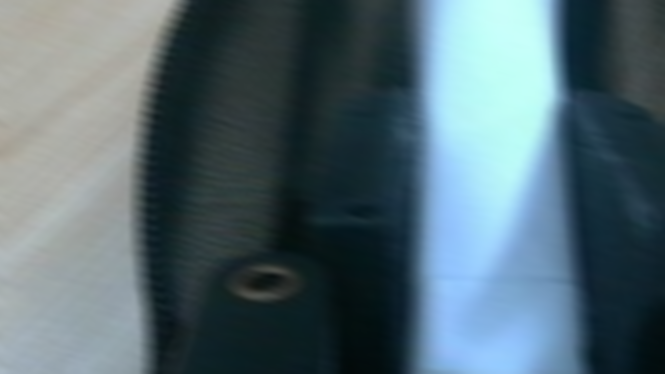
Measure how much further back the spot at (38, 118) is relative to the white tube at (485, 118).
Around 3.3 inches

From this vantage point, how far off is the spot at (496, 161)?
Around 3.8 inches

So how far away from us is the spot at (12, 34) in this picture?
Around 7.6 inches

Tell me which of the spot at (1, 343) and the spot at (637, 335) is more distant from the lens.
The spot at (1, 343)

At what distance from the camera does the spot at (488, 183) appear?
Around 3.8 inches

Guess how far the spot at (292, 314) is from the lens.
Around 2.8 inches

